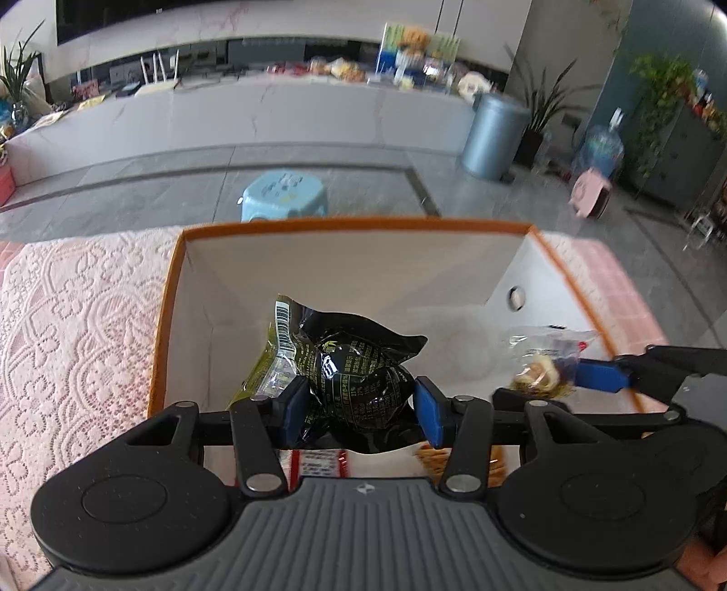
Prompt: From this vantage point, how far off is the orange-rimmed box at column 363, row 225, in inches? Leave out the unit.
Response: 9.5

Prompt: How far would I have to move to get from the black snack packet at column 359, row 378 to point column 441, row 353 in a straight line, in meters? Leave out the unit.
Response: 0.194

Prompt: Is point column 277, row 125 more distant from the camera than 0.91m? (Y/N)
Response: Y

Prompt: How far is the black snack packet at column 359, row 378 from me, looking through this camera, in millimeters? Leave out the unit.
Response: 133

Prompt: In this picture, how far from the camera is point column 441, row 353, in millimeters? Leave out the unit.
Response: 312

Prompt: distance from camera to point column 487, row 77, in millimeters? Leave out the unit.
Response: 1472

